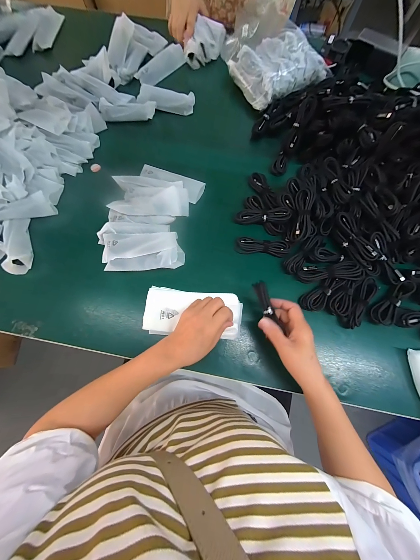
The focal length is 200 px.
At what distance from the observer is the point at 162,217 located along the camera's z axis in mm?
430

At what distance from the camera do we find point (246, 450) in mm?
227

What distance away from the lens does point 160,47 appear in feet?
1.913

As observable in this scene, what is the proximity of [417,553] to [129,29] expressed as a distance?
1.114 m

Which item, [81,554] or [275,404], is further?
[275,404]

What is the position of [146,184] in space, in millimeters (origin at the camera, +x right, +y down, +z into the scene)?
(-143, -217, 449)

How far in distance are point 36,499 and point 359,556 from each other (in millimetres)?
291

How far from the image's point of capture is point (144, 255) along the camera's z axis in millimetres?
413

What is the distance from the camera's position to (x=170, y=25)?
0.565 m

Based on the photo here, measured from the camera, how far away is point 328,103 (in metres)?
0.444

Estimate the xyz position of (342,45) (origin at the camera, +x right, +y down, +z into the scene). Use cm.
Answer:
(35.4, -62.7, 52.7)

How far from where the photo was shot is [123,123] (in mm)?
536

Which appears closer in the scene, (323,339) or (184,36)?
(323,339)

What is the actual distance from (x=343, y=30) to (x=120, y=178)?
2.144 metres

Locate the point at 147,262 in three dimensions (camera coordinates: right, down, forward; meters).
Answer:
(-0.127, -0.036, 0.405)

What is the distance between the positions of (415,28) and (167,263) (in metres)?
2.209

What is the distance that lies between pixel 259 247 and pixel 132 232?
0.900 ft

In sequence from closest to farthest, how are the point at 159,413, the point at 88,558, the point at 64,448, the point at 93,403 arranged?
the point at 88,558, the point at 64,448, the point at 93,403, the point at 159,413

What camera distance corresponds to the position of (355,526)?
0.187 metres

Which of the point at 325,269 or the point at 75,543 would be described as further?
the point at 325,269

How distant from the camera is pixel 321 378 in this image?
0.288 metres

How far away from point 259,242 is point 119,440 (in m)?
0.456

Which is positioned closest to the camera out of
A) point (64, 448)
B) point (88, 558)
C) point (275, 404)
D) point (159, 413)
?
point (88, 558)
